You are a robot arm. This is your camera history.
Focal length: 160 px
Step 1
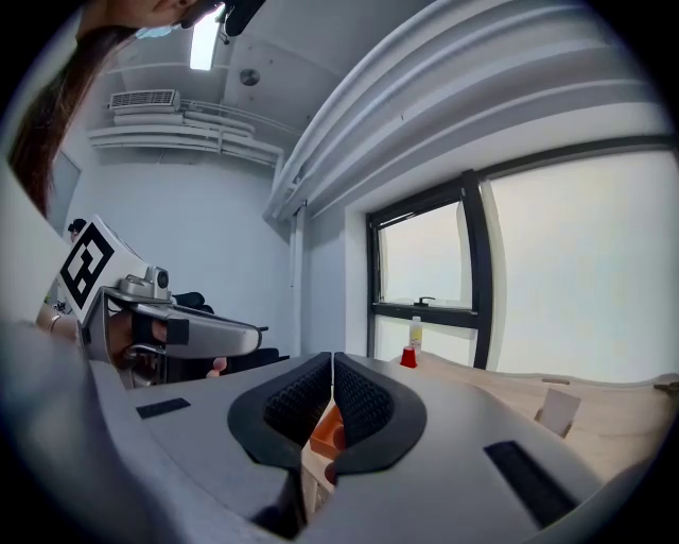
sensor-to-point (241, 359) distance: 1.13 m.
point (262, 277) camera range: 1.87 m.
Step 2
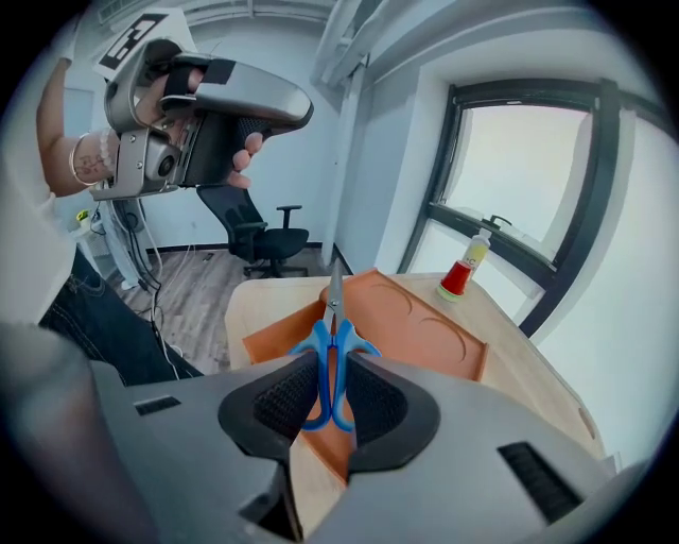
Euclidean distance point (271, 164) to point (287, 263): 1.07 m.
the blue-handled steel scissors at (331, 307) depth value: 0.13 m.
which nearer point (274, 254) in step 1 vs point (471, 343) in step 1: Point (471, 343) in step 1.
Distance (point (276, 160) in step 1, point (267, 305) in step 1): 1.83 m.
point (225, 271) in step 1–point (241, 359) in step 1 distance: 1.02 m.
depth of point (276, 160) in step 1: 1.70 m.
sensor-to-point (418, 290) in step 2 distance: 0.42 m.
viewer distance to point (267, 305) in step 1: 1.88 m.
